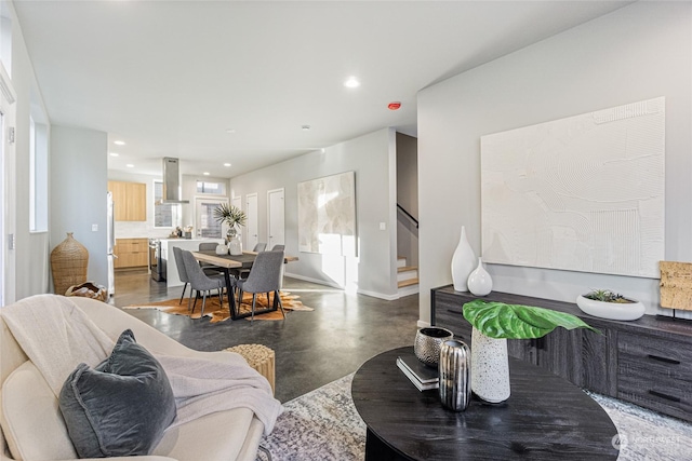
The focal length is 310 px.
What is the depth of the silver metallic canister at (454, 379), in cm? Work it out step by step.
Opposite edges: (454, 338), (454, 411)
Real size ≈ 27.4 cm
Size in the image = 411 − 338 = 73 px
Depth = focal length × real size ÷ size in the image = 310 × 27.4 ÷ 73 = 116.4 cm
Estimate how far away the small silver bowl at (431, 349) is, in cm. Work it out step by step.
Opposite edges: (443, 327), (423, 363)
Real size ≈ 19.0 cm
Size in the image = √((443 − 423)² + (363 − 327)²) = 41 px
Depth = focal length × real size ÷ size in the image = 310 × 19.0 ÷ 41 = 143.7 cm
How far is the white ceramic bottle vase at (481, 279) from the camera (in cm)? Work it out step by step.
Opposite edges: (479, 257), (479, 296)
Real size ≈ 34.6 cm
Size in the image = 296 − 257 = 39 px
Depth = focal length × real size ÷ size in the image = 310 × 34.6 ÷ 39 = 275.0 cm
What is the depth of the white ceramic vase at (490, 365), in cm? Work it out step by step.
Opposite edges: (490, 337), (490, 403)
Real size ≈ 25.6 cm
Size in the image = 403 − 337 = 66 px
Depth = focal length × real size ÷ size in the image = 310 × 25.6 ÷ 66 = 120.2 cm
